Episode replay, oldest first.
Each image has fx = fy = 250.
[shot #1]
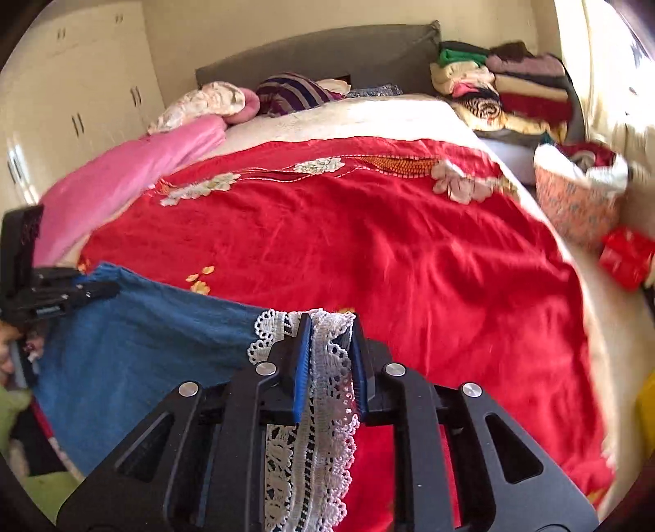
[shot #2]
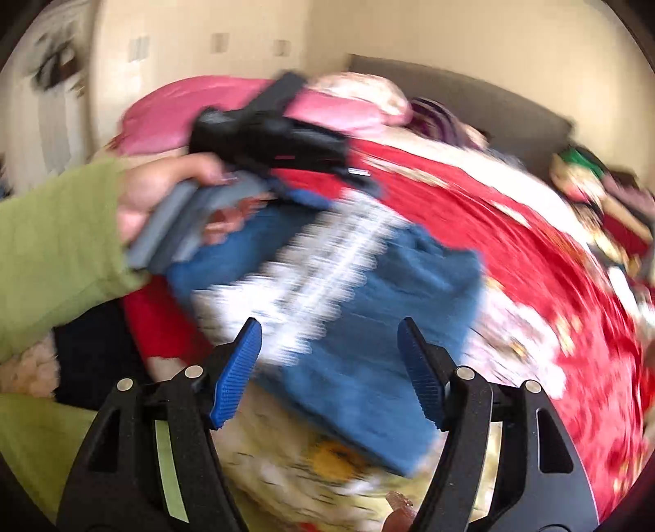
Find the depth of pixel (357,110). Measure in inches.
35.6 inches.
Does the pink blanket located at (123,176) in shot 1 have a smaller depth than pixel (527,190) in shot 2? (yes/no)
Yes.
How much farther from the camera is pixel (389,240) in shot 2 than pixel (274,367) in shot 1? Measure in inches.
6.7 inches.
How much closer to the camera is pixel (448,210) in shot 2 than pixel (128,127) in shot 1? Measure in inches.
51.6 inches.
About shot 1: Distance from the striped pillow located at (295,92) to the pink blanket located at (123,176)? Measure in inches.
41.8 inches.
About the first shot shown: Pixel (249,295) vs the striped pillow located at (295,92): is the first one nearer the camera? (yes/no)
Yes.
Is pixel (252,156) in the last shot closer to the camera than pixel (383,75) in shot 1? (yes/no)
Yes.
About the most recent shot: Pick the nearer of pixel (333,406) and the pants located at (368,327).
Pixel (333,406).
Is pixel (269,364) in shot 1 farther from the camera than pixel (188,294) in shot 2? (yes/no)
No.
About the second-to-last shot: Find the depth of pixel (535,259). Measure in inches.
6.7 inches.
